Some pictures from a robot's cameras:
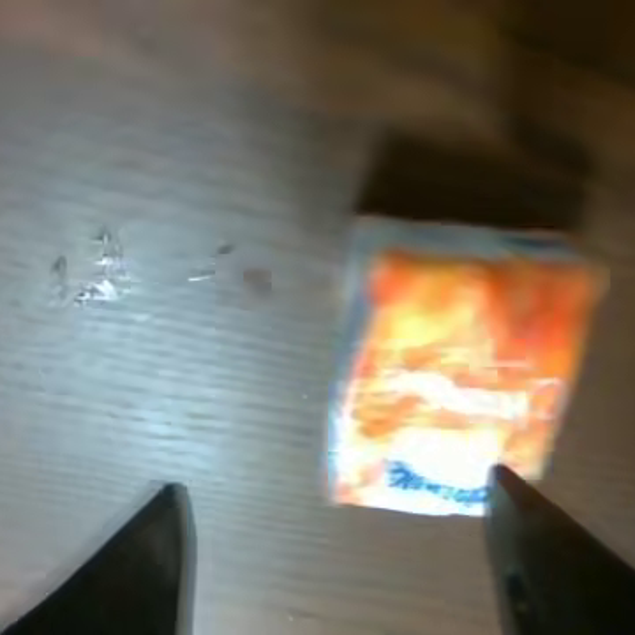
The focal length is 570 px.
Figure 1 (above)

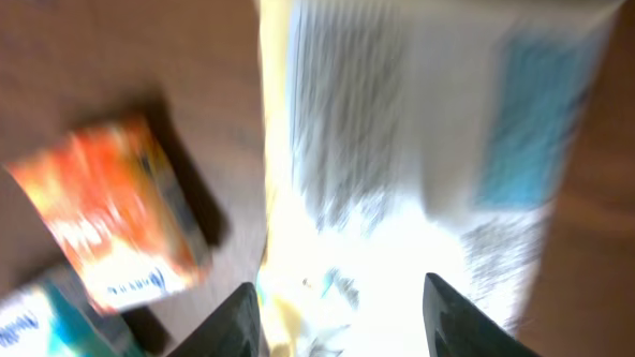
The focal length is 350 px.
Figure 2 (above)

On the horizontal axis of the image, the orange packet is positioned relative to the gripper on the left.
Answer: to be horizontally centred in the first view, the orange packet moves left.
